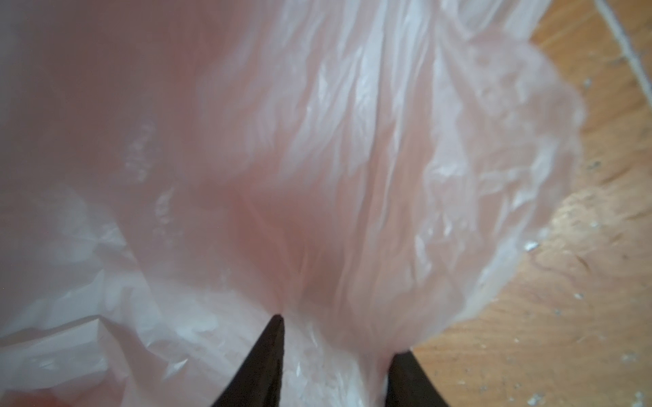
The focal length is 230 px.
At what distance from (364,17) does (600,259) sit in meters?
0.10

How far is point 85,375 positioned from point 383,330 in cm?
17.8

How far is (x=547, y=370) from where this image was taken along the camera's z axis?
9.6 centimetres

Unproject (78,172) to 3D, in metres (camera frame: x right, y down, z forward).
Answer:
(-0.111, -0.010, 0.100)

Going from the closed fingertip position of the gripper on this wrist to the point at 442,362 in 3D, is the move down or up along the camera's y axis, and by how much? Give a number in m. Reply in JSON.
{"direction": "down", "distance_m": 0.020}

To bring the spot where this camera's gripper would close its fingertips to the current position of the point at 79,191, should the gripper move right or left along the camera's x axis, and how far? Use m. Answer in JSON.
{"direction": "left", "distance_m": 0.113}

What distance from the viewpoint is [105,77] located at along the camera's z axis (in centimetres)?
8.8

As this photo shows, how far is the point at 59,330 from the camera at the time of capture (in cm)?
12.4

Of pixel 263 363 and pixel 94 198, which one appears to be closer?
pixel 263 363

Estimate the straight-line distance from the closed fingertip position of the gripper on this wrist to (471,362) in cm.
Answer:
6.5

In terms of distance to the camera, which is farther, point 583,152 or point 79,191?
point 79,191

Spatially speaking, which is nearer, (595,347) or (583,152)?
(583,152)

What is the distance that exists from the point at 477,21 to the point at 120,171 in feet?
0.46

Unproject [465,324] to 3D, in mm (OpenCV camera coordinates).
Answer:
(55, 49, 93)

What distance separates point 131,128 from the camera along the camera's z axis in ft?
0.31

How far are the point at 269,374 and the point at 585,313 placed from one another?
116 millimetres

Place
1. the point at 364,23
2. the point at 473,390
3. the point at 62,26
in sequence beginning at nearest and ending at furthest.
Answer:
the point at 364,23 → the point at 62,26 → the point at 473,390

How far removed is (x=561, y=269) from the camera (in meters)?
0.08

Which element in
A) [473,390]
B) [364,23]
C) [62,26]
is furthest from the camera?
[473,390]

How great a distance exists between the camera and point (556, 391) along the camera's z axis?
0.10 m

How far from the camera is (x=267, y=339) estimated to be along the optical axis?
7.9cm

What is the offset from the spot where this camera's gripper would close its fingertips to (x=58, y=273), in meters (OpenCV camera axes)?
(-0.136, -0.014, 0.019)

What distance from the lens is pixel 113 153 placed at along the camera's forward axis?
0.10 metres

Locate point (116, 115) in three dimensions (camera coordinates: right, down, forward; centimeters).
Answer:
(-8.7, -3.1, 9.3)

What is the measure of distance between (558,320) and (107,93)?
7.62 inches

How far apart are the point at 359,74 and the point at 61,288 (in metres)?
0.17

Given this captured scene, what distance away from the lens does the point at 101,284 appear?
11.8 cm
